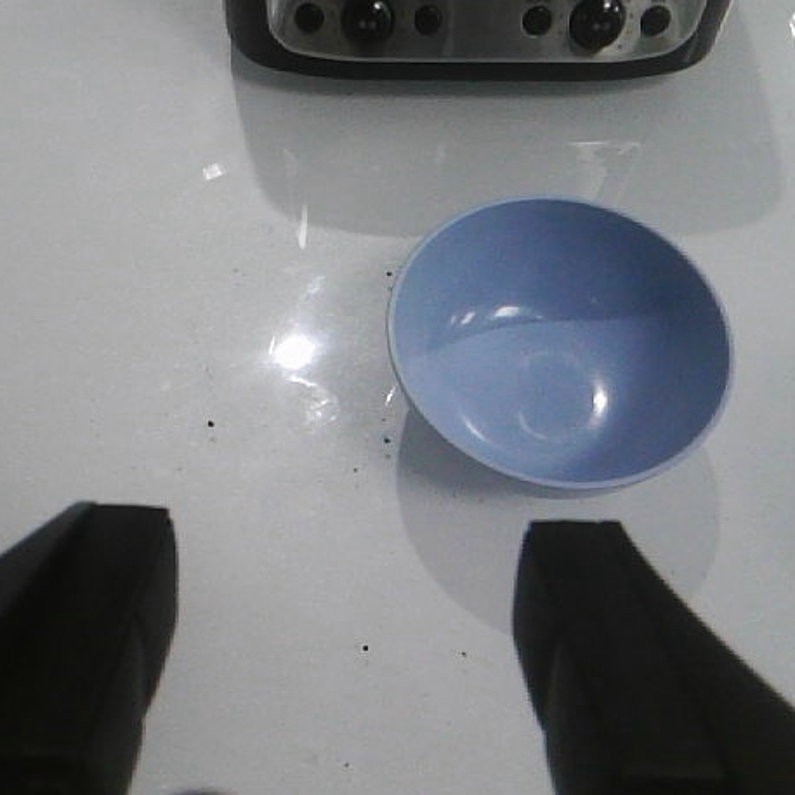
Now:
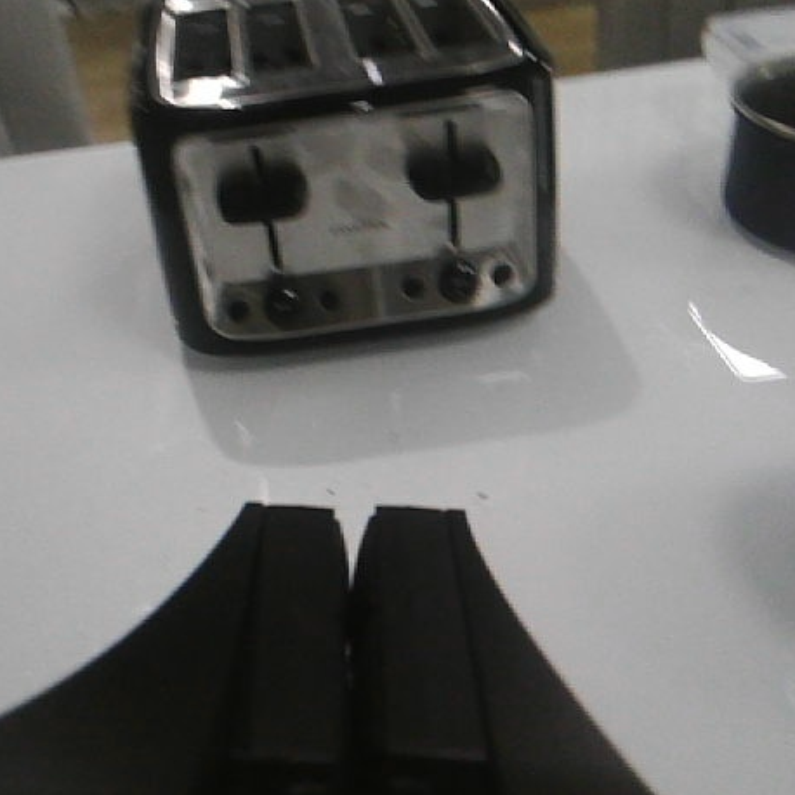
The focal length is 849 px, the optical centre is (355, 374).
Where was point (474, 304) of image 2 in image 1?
[608, 53]
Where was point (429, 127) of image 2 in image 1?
out of view
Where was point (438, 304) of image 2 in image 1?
[563, 47]
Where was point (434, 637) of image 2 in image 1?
on the gripper
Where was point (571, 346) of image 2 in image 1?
[711, 127]
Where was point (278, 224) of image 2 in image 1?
out of view
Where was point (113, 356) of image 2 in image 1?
[145, 43]
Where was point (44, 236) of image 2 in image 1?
out of view
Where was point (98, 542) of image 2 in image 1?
[117, 292]
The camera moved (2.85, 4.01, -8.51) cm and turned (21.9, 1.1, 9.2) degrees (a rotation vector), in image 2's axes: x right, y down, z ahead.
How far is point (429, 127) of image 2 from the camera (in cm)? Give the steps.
Match in image 1: out of view, so can't triangulate
Estimated depth ≈ 49.4 cm
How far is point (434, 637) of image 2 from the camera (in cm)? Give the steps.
Match in image 1: it moves with the camera, so can't triangulate
Estimated depth ≈ 8.7 cm
